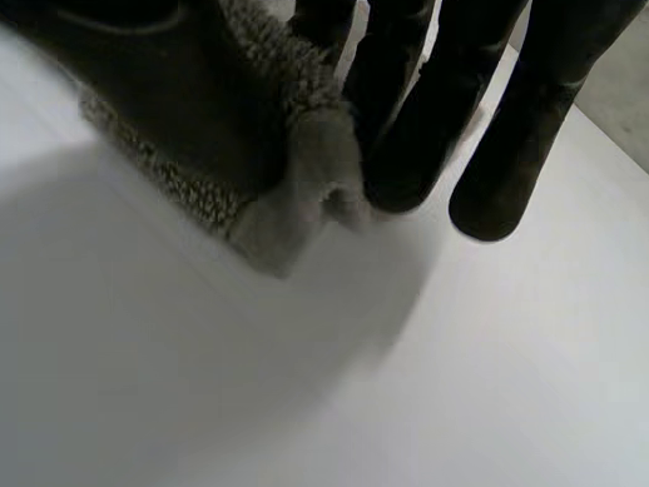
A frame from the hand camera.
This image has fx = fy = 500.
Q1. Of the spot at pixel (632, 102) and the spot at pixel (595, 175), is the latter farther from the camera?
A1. No

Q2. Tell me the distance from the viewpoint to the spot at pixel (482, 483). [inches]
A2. 6.6 inches

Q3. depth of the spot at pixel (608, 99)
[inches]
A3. 20.9 inches

